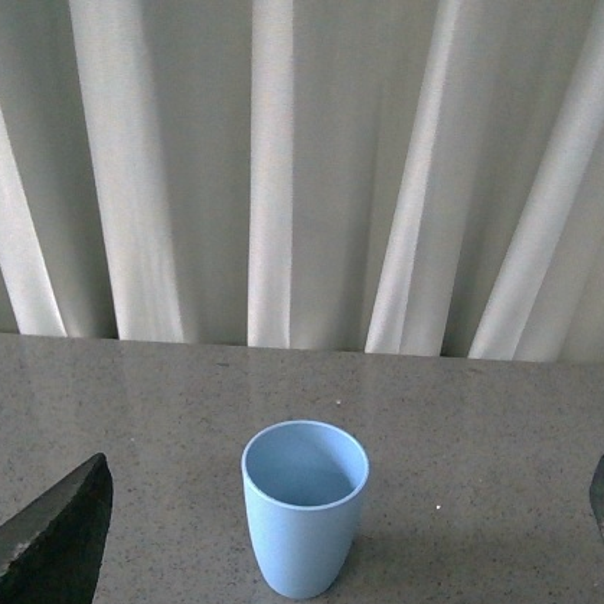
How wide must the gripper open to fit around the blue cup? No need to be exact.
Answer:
About 7 cm.
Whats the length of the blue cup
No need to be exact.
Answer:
About 12 cm.
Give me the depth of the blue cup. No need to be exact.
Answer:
About 40 cm.
